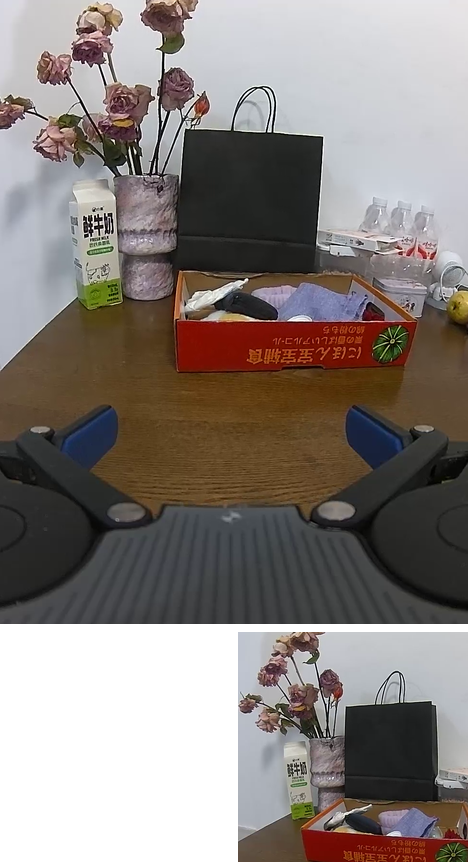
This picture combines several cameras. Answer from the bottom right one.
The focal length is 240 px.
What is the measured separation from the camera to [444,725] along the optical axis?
671 millimetres

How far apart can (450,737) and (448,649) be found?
0.890ft

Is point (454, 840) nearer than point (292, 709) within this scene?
Yes

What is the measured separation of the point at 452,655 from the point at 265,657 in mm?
730

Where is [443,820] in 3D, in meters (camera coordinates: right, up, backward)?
(0.227, -0.179, -0.561)

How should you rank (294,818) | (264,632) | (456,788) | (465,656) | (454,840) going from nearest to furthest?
(454,840) → (456,788) → (465,656) → (294,818) → (264,632)

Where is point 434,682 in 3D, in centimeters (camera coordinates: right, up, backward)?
(22.9, 19.9, -67.8)

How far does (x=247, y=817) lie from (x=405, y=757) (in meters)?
0.848

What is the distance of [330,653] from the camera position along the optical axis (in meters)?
0.820

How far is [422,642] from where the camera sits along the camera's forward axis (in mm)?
685

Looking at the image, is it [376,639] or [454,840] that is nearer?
[454,840]

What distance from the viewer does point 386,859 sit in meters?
0.390

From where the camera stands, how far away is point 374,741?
654 millimetres

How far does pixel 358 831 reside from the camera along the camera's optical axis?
1.499 ft

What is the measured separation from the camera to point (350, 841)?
1.340 ft

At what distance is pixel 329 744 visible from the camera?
69.8 cm

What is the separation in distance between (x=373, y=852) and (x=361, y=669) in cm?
57.9

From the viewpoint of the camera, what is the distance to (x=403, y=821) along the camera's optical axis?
19.67 inches

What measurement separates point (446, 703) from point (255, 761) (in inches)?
30.98

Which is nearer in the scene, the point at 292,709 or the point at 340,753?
the point at 292,709

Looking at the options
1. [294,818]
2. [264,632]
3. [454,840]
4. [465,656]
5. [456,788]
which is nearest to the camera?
[454,840]

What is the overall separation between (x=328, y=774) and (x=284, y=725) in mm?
199

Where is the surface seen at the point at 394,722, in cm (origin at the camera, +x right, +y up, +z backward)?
(10.5, 6.4, -62.7)
